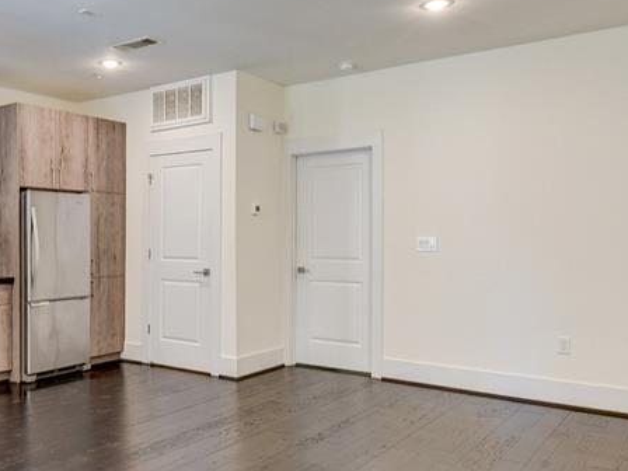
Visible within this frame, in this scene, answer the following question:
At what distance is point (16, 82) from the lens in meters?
5.70

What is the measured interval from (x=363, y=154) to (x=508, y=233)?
1.46 meters

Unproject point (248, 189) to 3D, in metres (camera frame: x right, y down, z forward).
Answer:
(-0.64, -0.42, 5.89)

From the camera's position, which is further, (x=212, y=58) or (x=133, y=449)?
(x=212, y=58)

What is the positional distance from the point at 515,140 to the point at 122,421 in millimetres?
3702

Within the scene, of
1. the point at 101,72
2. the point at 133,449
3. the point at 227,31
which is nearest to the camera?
the point at 133,449

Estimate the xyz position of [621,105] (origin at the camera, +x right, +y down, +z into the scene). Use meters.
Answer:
(2.09, -0.91, 5.12)

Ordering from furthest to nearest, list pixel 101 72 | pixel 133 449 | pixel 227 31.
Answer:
1. pixel 101 72
2. pixel 227 31
3. pixel 133 449

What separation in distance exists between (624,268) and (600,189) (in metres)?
0.58

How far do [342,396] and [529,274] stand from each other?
1.72 m

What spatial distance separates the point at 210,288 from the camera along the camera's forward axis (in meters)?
5.81

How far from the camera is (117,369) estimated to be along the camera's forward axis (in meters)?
5.90

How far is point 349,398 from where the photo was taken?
5134 mm

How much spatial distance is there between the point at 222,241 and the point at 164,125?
4.38 ft

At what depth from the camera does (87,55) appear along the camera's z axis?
4958 mm

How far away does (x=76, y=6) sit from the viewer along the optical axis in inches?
154

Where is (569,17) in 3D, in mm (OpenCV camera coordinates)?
(1645, -1464, 4816)

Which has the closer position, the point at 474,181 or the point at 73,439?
the point at 73,439

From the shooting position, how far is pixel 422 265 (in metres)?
5.79

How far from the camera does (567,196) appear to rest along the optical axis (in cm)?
527

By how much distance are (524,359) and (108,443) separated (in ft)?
10.9

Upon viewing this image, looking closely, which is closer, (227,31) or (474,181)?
(227,31)

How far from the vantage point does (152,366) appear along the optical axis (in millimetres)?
6053
